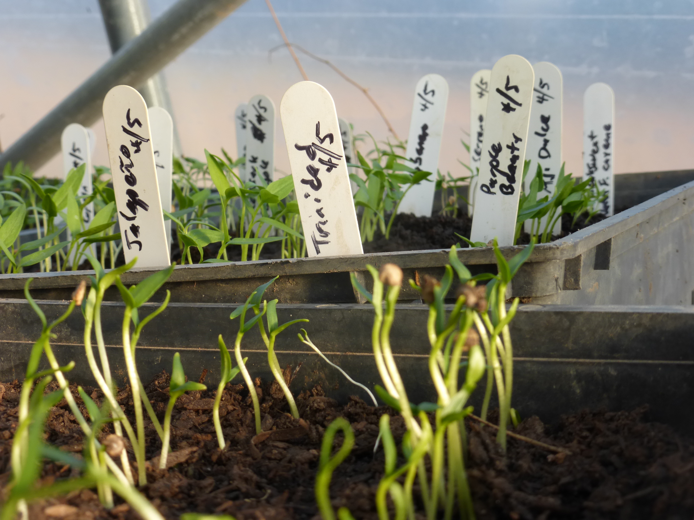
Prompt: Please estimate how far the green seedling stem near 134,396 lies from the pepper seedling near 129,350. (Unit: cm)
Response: approx 1.3 centimeters

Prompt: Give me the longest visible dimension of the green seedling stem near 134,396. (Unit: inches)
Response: That's around 2.0 inches.

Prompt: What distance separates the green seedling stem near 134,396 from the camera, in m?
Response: 0.219 meters, roughly.

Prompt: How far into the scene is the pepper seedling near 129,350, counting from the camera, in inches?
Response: Approximately 8.6 inches.

